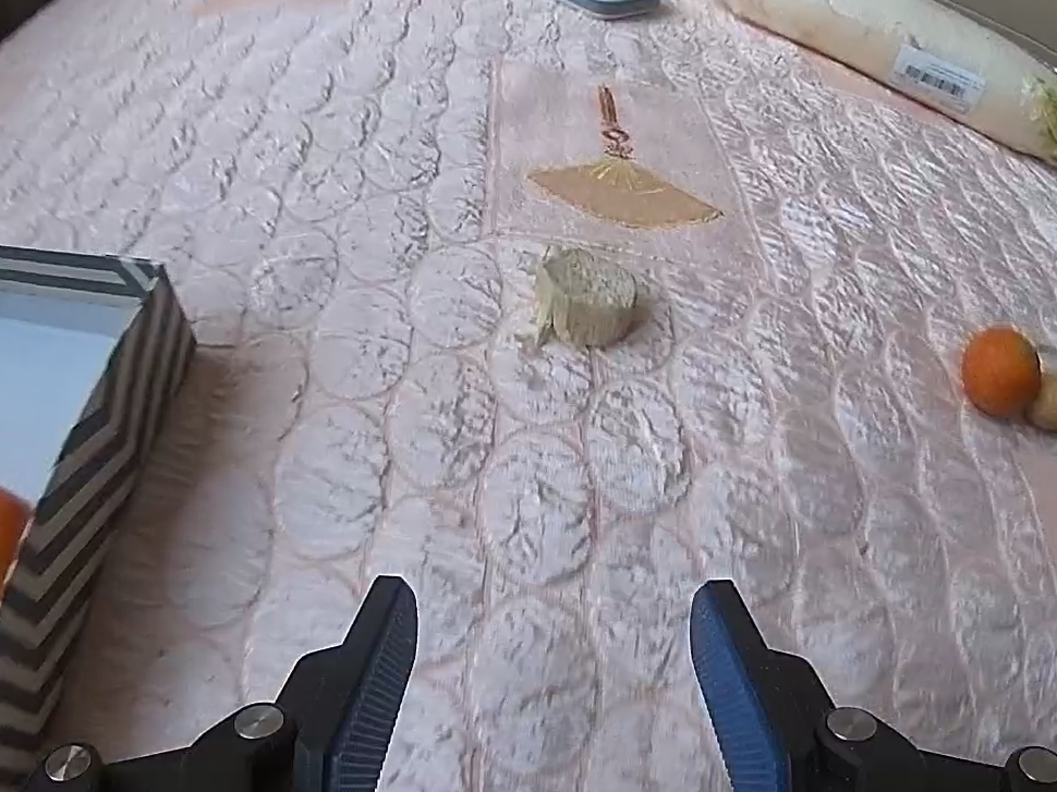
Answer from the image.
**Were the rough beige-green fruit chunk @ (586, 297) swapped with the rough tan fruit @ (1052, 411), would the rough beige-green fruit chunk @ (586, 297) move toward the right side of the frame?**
yes

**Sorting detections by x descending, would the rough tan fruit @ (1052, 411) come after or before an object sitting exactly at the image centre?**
before

